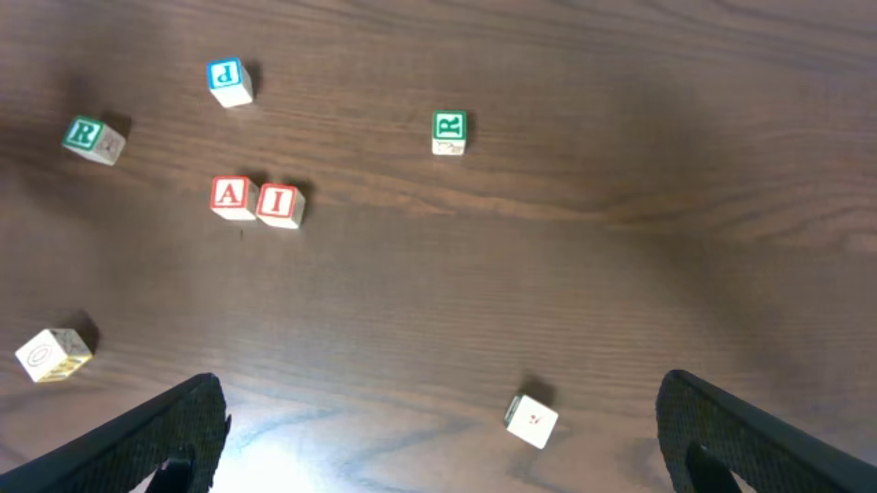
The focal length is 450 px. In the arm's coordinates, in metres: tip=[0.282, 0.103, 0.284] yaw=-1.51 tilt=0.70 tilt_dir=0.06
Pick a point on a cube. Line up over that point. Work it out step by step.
Cube: at (92, 138)
Where the gripper would land: (433, 380)
Error right in the image ≈ -0.307 m
Error up in the image ≈ 0.203 m
Image right, in the arm's axes = (cos(yaw), sin(yaw)) = (cos(-1.51), sin(-1.51)) = (0.061, -0.998)
Image up, in the arm's axes = (-sin(yaw), cos(yaw)) = (0.998, 0.061)
Move = error right × image right + error up × image up = -0.307 × (0.061, -0.998) + 0.203 × (0.998, 0.061) = (0.184, 0.319) m
New position = tip + move = (0.282, 0.103) + (0.184, 0.319) = (0.466, 0.422) m
Length of the move = √(0.184² + 0.319²) = 0.368 m
Lined up to begin with (within 0.02 m)? 0.368 ≥ 0.02, so no
